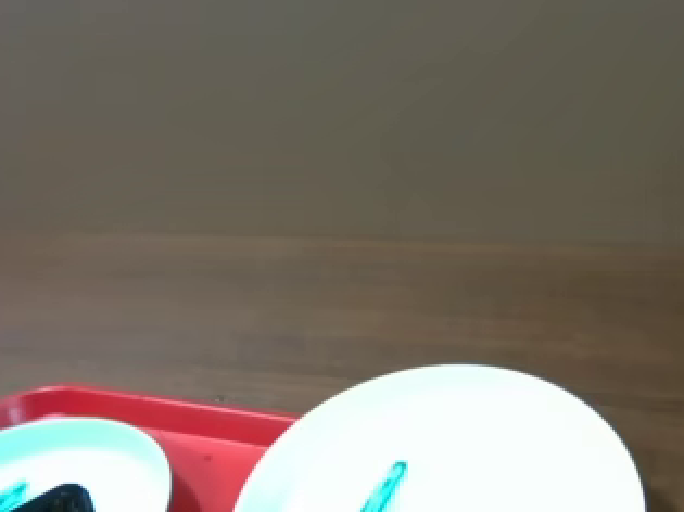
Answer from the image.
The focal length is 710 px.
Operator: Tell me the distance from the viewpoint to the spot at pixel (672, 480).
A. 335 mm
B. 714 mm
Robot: A
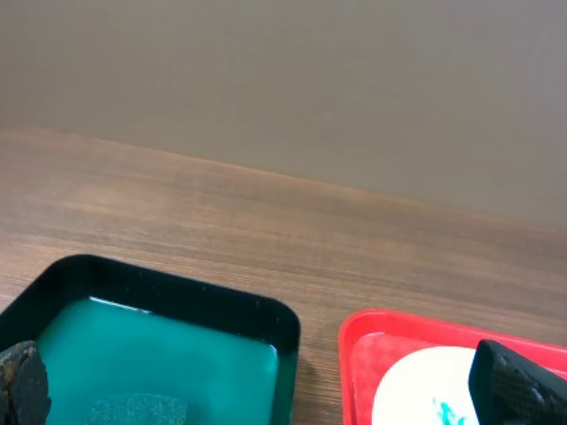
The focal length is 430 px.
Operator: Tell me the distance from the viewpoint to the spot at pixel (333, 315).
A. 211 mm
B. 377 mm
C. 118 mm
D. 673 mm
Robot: B
